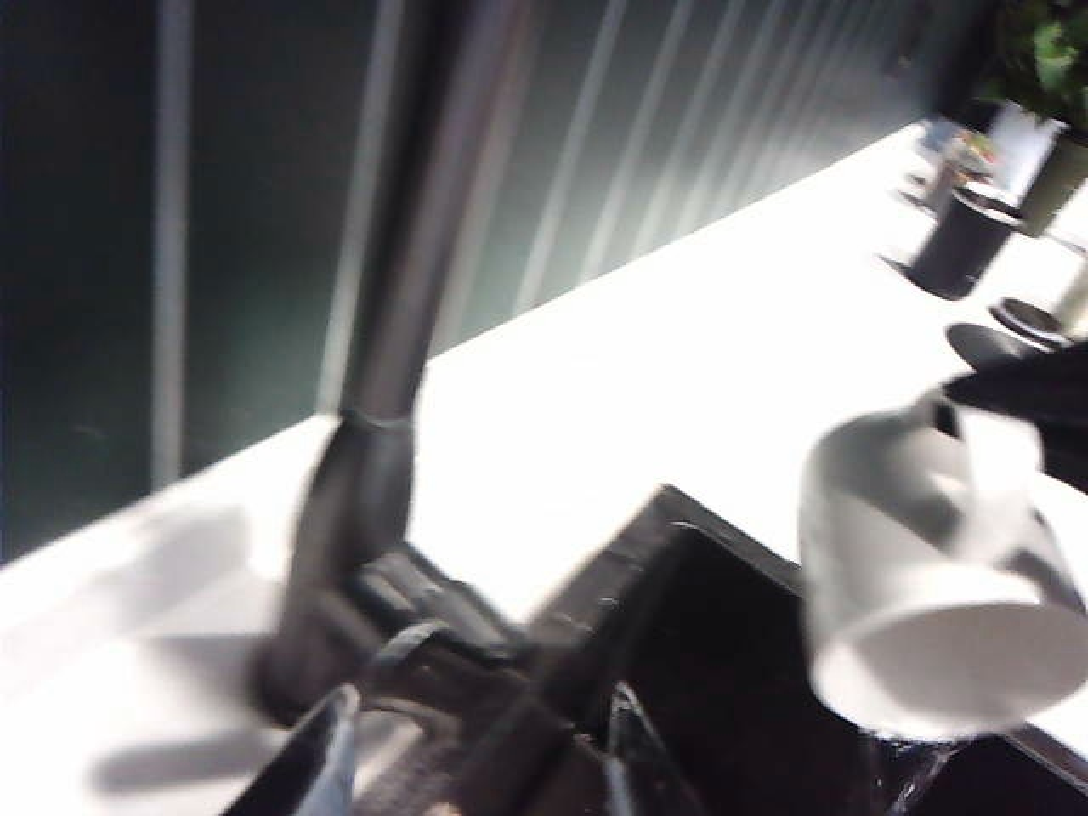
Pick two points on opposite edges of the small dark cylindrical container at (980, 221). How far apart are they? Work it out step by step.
Actual size ≈ 6.8 cm
Edge pixels: (935, 230), (990, 261)
Size in pixels = sqrt((990 - 935)^2 + (261 - 230)^2) = 63 px
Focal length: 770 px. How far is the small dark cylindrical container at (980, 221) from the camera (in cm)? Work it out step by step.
Depth = focal length * actual size / size in pixels = 770 * 6.8 / 63 = 83.1 cm
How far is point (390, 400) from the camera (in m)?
0.220
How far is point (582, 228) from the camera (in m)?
0.473
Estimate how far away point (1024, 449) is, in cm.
22.4
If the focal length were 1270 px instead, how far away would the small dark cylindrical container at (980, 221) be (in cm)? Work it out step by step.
Depth = focal length * actual size / size in pixels = 1270 * 6.8 / 63 = 137.1 cm
